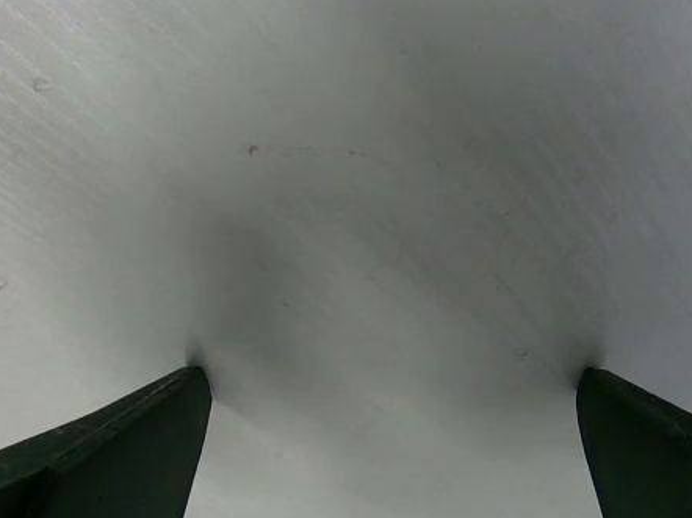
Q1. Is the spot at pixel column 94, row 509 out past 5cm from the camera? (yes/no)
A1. yes

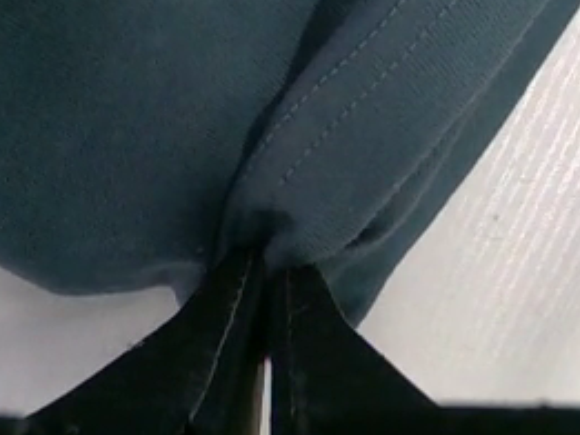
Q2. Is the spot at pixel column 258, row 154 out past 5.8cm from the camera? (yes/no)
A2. yes

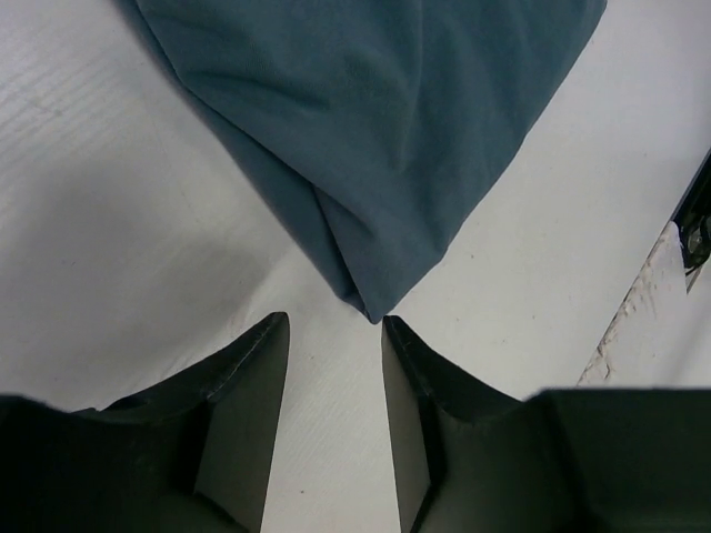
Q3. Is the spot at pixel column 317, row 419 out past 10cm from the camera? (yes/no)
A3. yes

